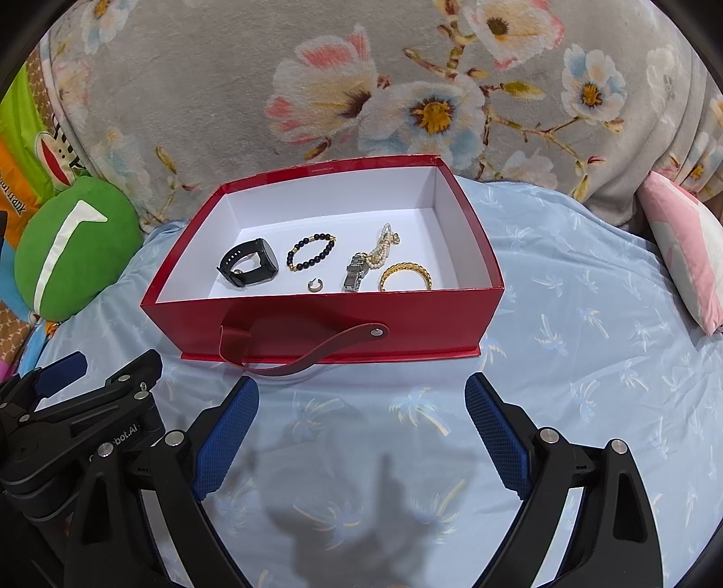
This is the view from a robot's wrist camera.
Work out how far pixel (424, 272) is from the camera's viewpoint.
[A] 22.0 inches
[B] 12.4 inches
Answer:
B
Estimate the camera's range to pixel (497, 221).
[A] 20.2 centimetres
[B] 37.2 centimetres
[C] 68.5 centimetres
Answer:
B
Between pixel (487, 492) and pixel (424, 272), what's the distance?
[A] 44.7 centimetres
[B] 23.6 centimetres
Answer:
B
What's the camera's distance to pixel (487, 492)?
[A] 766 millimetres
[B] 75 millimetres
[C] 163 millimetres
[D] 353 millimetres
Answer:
C
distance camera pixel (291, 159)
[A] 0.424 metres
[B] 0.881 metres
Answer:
A
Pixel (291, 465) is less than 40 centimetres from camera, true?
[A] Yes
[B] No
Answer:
A
